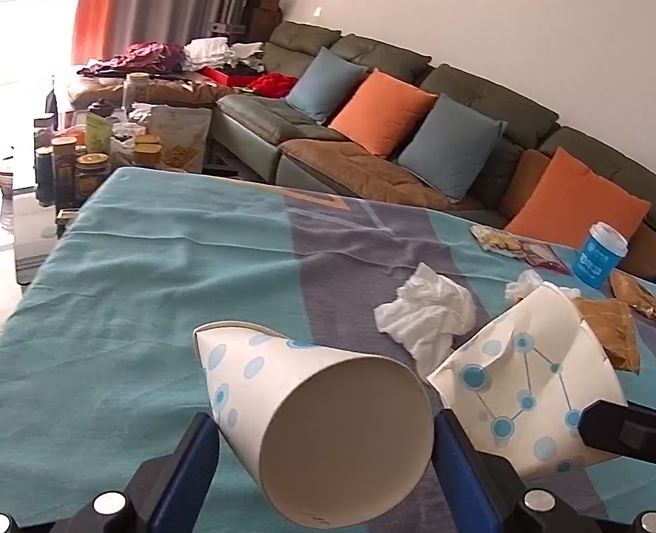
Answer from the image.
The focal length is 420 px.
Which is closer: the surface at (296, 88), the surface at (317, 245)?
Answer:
I'd say the surface at (317, 245).
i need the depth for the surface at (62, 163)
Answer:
The depth is 35.8 in.
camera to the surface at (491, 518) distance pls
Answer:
That's 2.7 in.
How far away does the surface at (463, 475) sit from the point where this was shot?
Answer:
About 3.4 in.
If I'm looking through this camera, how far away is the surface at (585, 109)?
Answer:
Estimated at 61.7 in.
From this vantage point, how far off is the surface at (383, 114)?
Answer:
Maybe 75.7 in.
